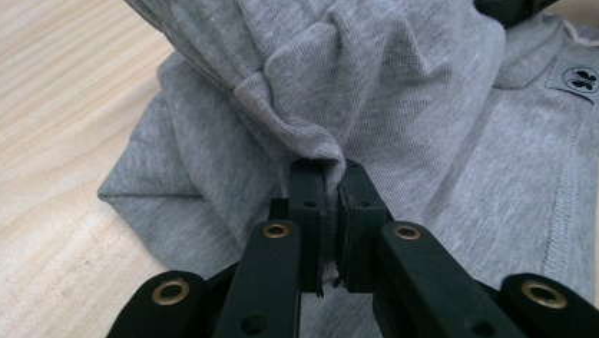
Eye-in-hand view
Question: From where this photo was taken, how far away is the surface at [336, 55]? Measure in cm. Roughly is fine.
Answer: 8 centimeters, roughly.

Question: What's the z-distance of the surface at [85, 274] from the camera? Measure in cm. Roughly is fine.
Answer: That's 11 centimeters.

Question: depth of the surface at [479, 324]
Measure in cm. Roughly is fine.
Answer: Close to 5 centimeters.

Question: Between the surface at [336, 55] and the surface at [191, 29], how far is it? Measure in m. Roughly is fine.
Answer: Around 0.04 meters.

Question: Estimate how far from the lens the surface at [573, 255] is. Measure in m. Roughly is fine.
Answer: 0.12 meters or so.

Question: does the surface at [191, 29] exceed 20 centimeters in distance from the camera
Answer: nope

